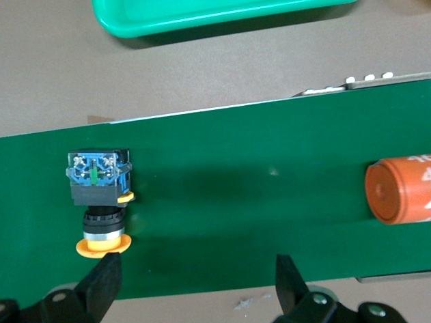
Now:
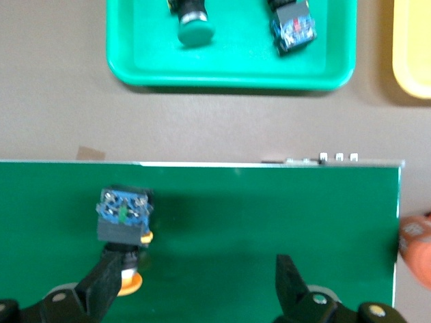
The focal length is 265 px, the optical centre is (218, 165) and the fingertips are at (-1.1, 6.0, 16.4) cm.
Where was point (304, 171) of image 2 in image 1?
[324, 99]
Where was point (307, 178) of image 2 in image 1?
[328, 107]
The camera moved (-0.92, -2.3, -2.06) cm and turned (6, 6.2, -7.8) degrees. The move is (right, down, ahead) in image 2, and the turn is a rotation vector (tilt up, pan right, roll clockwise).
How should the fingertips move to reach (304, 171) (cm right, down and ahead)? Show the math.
In image 1: (324, 99)
Lens distortion: small
Without the rotation = (324, 99) rotated by (-6, -6.2, 7.8) degrees = (296, 142)
Shift in y = 142 − 171 = -29 px
Pixels from centre = 142 − 165 = -23 px
Depth = (focal length × move down − pixels from centre × move ahead) ÷ shift = (265 × (-2.3) − (-23) × (-2.06)) ÷ (-29) = (-609.5 − 47.38) ÷ (-29) = -656.88 ÷ (-29) = 22.7 cm
Right of the camera = (x − centre x) × depth ÷ focal length = (304 − 218) × 22.7 ÷ 265 = 7.4 cm
Down from the camera = (y − centre y) × depth ÷ focal length = (171 − 165) × 22.7 ÷ 265 = 0.5 cm
Offset = (right, down, depth) − fingertips = (7.4, 0.5, 22.7) − (-1.1, 6.0, 16.4) = (8.5, -5.5, 6.3) cm
Between the fingers? no
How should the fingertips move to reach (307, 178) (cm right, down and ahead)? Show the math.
In image 1: (328, 107)
Lens distortion: small
Without the rotation = (328, 107) rotated by (-6, -6.2, 7.8) degrees = (299, 150)
Shift in y = 150 − 178 = -28 px
Pixels from centre = 150 − 165 = -15 px
Depth = (focal length × move down − pixels from centre × move ahead) ÷ shift = (265 × (-2.3) − (-15) × (-2.06)) ÷ (-28) = (-609.5 − 30.9) ÷ (-28) = -640.4 ÷ (-28) = 22.9 cm
Right of the camera = (x − centre x) × depth ÷ focal length = (307 − 218) × 22.9 ÷ 265 = 7.7 cm
Down from the camera = (y − centre y) × depth ÷ focal length = (178 − 165) × 22.9 ÷ 265 = 1.1 cm
Offset = (right, down, depth) − fingertips = (7.7, 1.1, 22.9) − (-1.1, 6.0, 16.4) = (8.8, -4.9, 6.5) cm
Between the fingers? no
